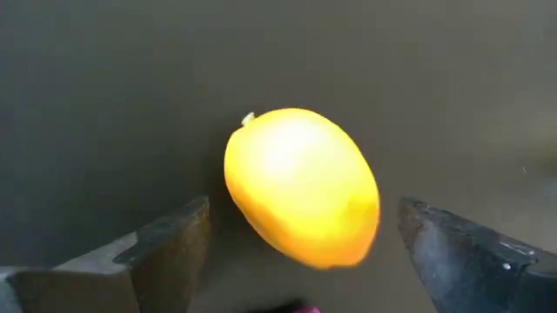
1. Point the gripper at the orange fruit @ [301, 186]: going by the camera picture, up or down?
up
